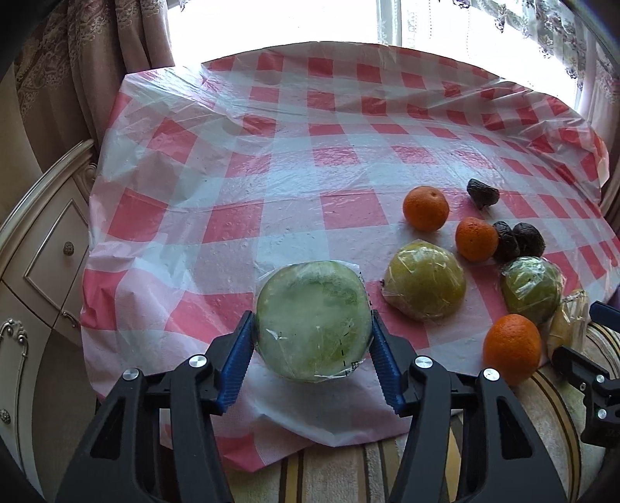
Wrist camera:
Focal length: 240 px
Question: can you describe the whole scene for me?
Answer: a robot gripper is reaching toward a round, pale green item in clear wrap, sitting on a draped plastic cloth. to the right are some orange fruits, a few dark wrinkled items and more greenish things in clear wrap. there's a cream cabinet with drawers on the left and bright windows with curtains at the back.

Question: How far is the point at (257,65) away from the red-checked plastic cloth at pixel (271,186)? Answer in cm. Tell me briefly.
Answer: Straight line: 37.0 centimetres.

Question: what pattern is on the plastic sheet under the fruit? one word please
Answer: checkered

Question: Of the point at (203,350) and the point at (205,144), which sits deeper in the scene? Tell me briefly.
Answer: I think the point at (205,144).

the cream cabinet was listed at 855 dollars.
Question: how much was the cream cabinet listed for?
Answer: it was listed at 855 dollars.

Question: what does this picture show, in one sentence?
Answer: a black and blue gripper in front of a wrapped round green item, with assorted fruit and other produce off to the right.

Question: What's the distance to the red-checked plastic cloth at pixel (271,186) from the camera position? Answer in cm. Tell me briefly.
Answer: 25.4 centimetres from the camera.

